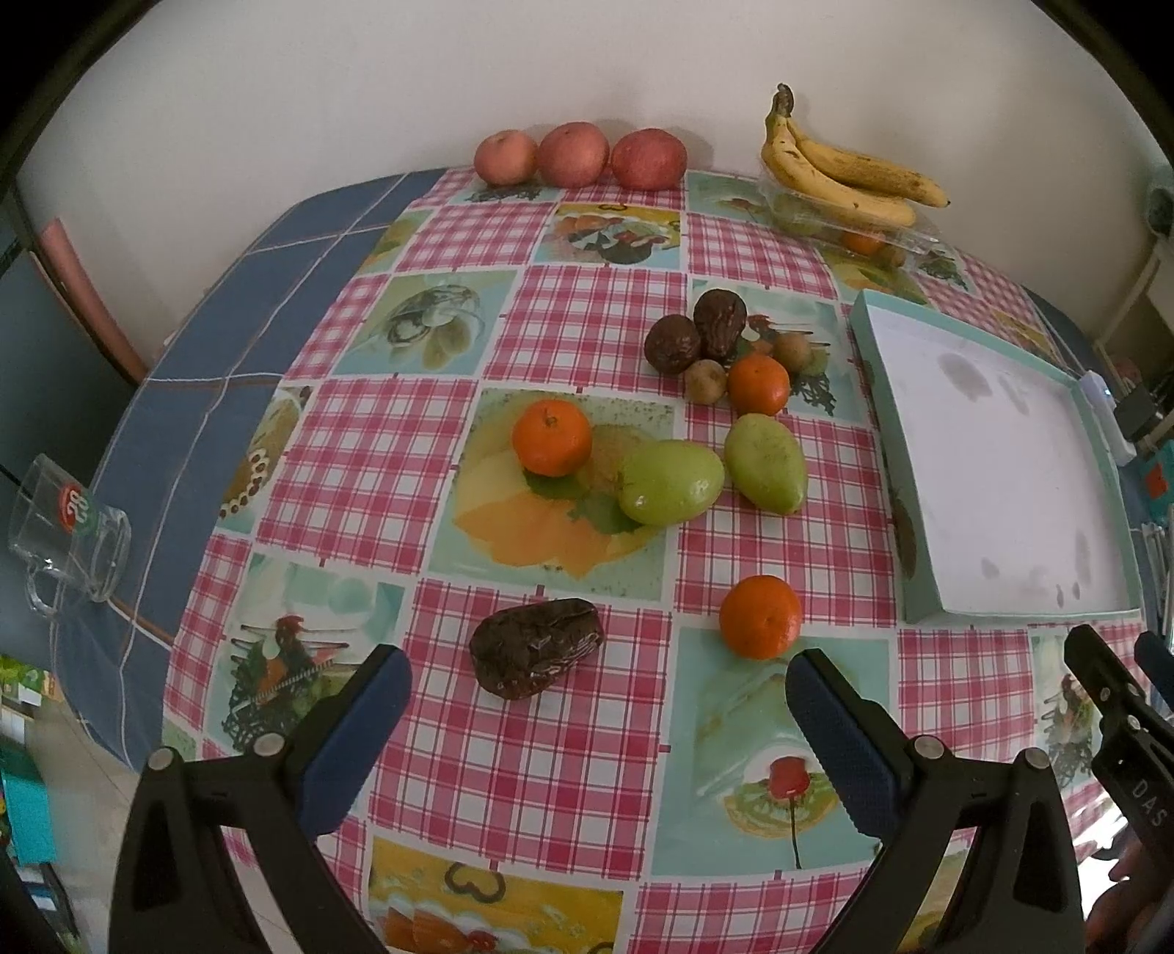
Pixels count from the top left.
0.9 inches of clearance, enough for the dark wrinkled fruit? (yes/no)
no
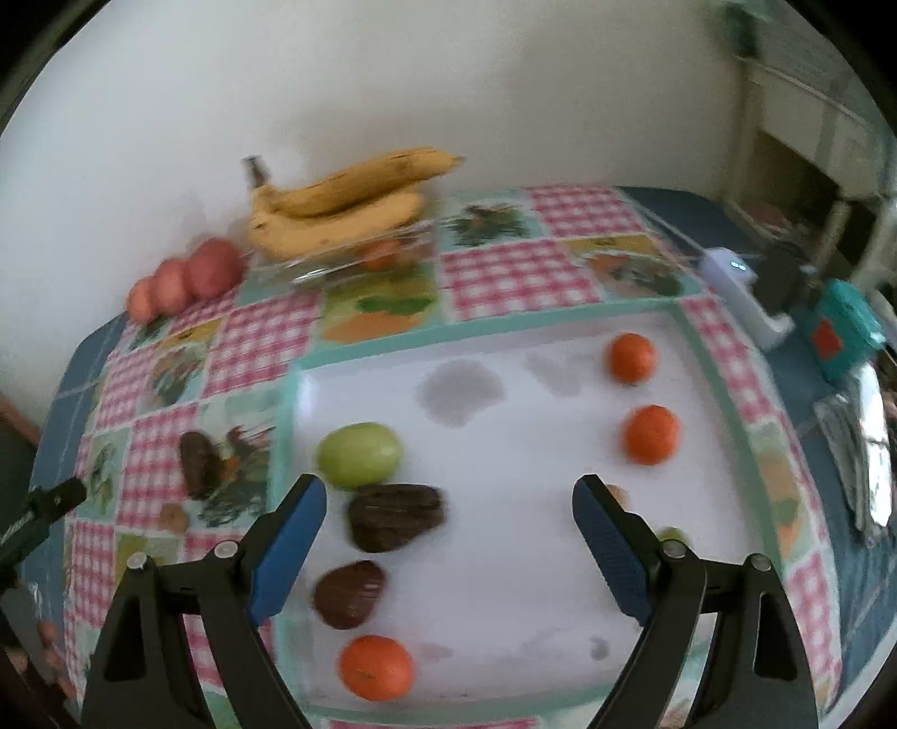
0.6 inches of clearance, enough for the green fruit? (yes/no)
no
